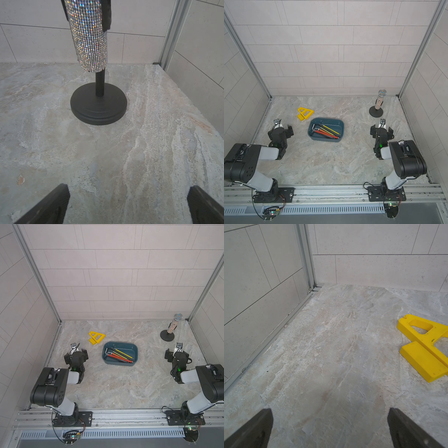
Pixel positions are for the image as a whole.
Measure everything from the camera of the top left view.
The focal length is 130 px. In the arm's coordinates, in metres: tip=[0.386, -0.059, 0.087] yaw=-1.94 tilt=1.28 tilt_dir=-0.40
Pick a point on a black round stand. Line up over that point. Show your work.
Black round stand: pixel (98, 104)
Going straight down, the gripper lands at: (122, 216)
Gap right in the picture ≈ -0.056 m
Gap up in the picture ≈ 0.161 m
Picture right, in the arm's axes = (cos(yaw), sin(yaw)) = (cos(-1.94), sin(-1.94)) = (-0.361, -0.933)
Picture up, in the arm's axes = (-sin(yaw), cos(yaw)) = (0.933, -0.361)
Move = gap right × picture right + gap up × picture up = -0.056 × (-0.361, -0.933) + 0.161 × (0.933, -0.361) = (0.170, -0.006) m
Goal = tip + move = (0.386, -0.059) + (0.170, -0.006) = (0.556, -0.065) m
Distance to move = √(0.170² + (-0.006)²) = 0.170 m
Lined up before the move (within 0.02 m)? 0.170 ≥ 0.02, so no
